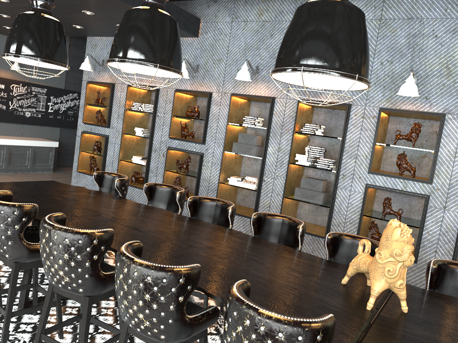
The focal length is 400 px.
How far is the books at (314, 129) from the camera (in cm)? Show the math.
Edge pixels: (300, 130), (323, 129)
True span: about 32.3 cm
Span in pixels = sqrt((323 - 300)^2 + (130 - 129)^2) = 23 px
Depth = focal length * true span / span in pixels = 400 * 32.3 / 23 = 561.7 cm
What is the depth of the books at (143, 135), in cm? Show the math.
Edge pixels: (135, 135), (149, 135)
True span: about 25.8 cm
Span in pixels = 149 - 135 = 14 px
Depth = focal length * true span / span in pixels = 400 * 25.8 / 14 = 737.1 cm
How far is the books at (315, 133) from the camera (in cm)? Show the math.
Edge pixels: (302, 132), (323, 132)
True span: about 29.3 cm
Span in pixels = 323 - 302 = 21 px
Depth = focal length * true span / span in pixels = 400 * 29.3 / 21 = 558.1 cm
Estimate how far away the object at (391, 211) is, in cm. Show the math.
Edge pixels: (385, 197), (400, 221)
True span: about 35.3 cm
Span in pixels = sqrt((400 - 385)^2 + (221 - 197)^2) = 28 px
Depth = focal length * true span / span in pixels = 400 * 35.3 / 28 = 504.3 cm
